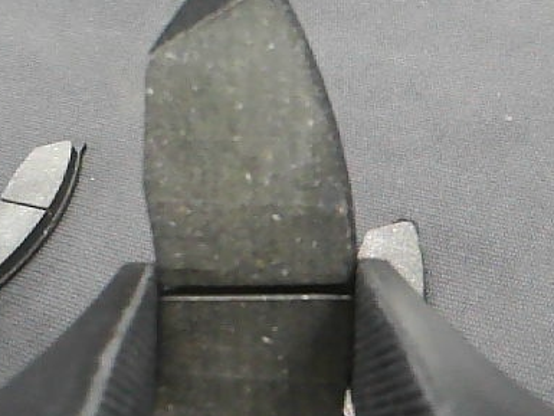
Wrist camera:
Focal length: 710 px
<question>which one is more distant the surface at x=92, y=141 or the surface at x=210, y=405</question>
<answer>the surface at x=92, y=141</answer>
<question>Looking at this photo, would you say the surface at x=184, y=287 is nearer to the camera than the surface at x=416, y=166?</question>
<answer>yes</answer>
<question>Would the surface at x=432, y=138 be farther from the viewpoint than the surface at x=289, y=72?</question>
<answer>yes</answer>
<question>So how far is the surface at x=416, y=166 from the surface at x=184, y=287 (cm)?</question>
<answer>28.8 cm</answer>
